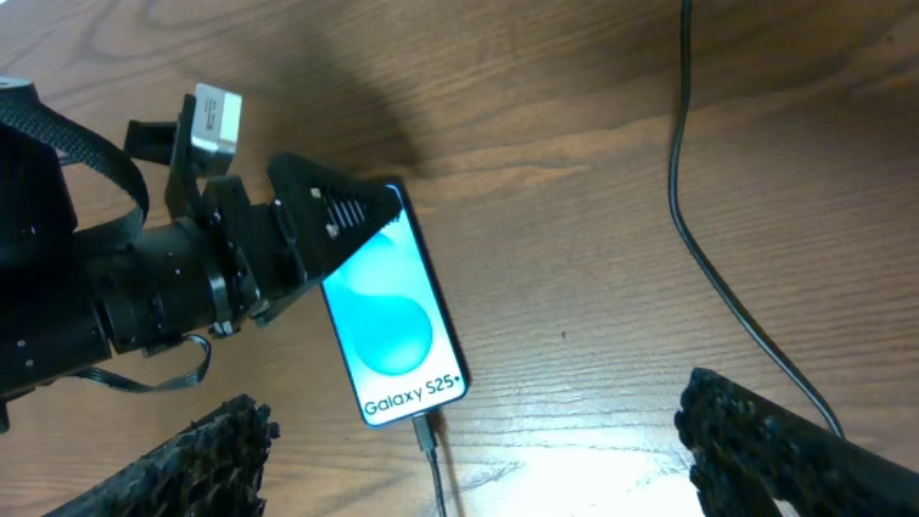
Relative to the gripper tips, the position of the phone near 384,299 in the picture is higher.
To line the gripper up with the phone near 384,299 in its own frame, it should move 52 millimetres left and 94 millimetres down.
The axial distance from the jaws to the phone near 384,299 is 217 millimetres.
